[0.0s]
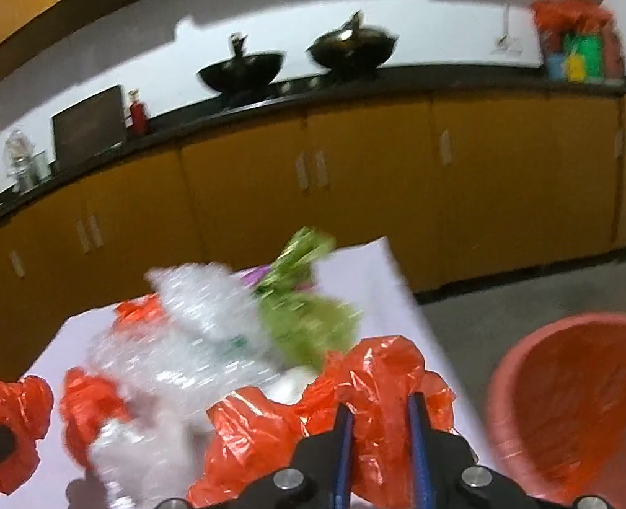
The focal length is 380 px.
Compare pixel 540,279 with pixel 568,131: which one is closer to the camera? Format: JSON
{"value": "pixel 568,131"}
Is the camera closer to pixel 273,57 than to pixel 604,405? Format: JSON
{"value": false}
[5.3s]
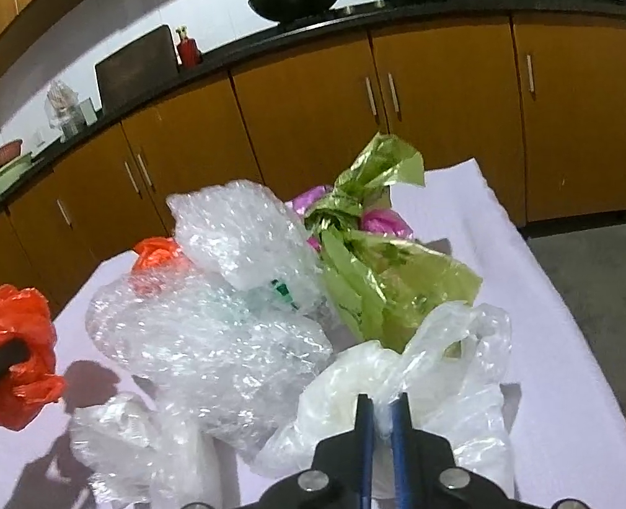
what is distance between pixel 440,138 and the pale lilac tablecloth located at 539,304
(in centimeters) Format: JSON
{"value_cm": 86.4}
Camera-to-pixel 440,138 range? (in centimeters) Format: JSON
{"value_cm": 95.8}
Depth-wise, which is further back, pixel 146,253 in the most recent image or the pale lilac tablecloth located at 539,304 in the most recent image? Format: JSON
{"value": "pixel 146,253 in the most recent image"}
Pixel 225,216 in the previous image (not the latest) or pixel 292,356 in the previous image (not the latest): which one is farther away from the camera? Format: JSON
{"value": "pixel 225,216 in the previous image (not the latest)"}
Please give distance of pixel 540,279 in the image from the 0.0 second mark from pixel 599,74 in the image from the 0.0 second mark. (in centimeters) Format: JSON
{"value_cm": 104.7}
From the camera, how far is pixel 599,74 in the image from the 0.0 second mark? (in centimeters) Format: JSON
{"value_cm": 123.0}
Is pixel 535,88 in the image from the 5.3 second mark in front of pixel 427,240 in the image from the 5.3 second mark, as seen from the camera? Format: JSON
{"value": false}
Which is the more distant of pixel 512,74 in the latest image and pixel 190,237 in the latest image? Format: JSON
{"value": "pixel 512,74 in the latest image"}
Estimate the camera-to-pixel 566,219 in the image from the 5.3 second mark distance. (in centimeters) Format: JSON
{"value_cm": 103.8}
